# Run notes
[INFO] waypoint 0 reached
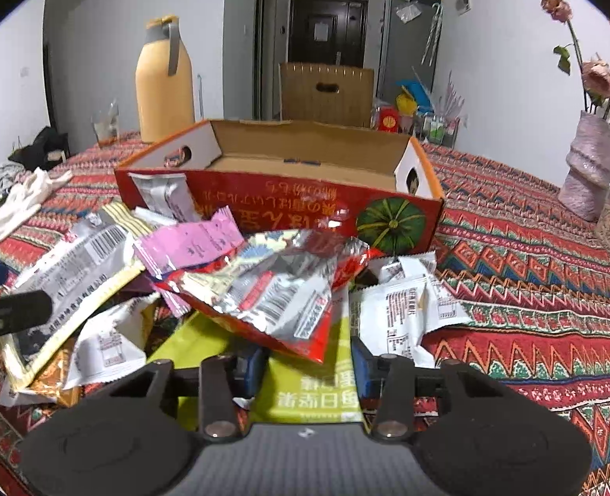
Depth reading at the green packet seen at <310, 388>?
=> That's 118 millimeters.
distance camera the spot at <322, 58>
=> 3980 millimeters from the camera.
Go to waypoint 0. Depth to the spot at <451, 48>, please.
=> 1818 millimeters, roughly.
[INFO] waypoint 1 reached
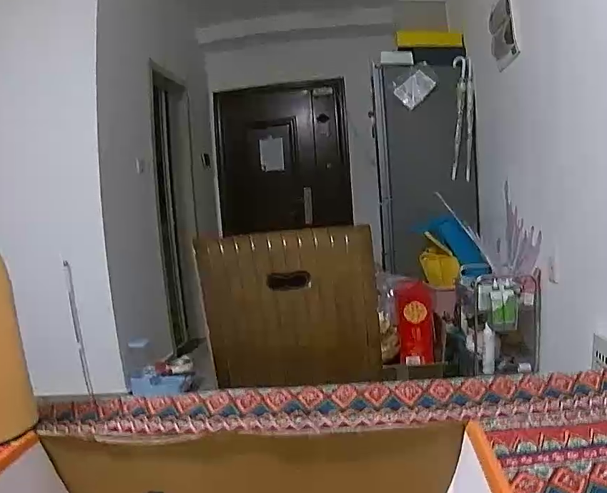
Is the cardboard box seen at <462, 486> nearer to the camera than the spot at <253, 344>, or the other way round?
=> The cardboard box seen at <462, 486> is in front.
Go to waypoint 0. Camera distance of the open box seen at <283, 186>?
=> 232 millimeters.
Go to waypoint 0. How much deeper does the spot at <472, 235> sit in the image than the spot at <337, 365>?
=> Roughly 181 millimeters.
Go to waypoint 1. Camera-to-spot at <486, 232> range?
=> Depth: 2743 millimeters.
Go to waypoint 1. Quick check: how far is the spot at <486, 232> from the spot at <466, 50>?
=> 1135 millimeters or so.
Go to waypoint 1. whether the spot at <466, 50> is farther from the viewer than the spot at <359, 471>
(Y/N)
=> Y.
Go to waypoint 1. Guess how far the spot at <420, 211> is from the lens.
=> Roughly 2985 millimeters.
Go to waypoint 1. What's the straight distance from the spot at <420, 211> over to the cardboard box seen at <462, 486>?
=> Best guess: 2770 millimeters.
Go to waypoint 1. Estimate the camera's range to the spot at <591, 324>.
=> Approximately 1395 millimeters.
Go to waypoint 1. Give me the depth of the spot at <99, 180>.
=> The depth is 2688 millimeters.
